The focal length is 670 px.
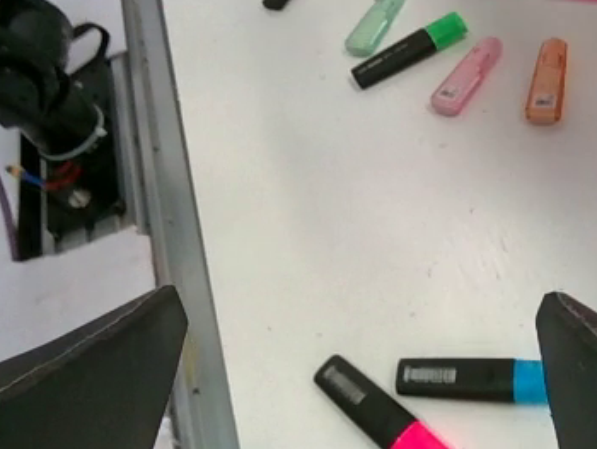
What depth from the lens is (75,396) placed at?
104 mm

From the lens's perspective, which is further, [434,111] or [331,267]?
[434,111]

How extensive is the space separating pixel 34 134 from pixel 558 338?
558mm

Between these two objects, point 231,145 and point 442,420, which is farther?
point 231,145

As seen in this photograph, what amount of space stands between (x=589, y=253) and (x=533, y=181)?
0.233 feet

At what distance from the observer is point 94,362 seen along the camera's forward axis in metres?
0.11

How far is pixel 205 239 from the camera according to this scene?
54.0 centimetres

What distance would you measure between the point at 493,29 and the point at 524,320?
27.5cm

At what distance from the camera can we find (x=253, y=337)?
1.561ft

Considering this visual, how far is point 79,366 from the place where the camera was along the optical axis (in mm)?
106

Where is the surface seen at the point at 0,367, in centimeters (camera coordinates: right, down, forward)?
(-4.4, 2.1, 10.4)

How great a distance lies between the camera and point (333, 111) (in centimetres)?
57.1

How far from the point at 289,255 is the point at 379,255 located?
0.230 feet

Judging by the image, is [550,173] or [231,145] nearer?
[550,173]

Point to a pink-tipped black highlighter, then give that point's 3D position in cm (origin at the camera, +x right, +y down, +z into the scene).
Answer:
(388, 424), at (5.3, 11.8, 39.1)

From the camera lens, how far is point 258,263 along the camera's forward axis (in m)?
0.51

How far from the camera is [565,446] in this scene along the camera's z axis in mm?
123

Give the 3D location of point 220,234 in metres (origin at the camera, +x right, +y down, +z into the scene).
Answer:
(-0.059, 0.008, 0.538)
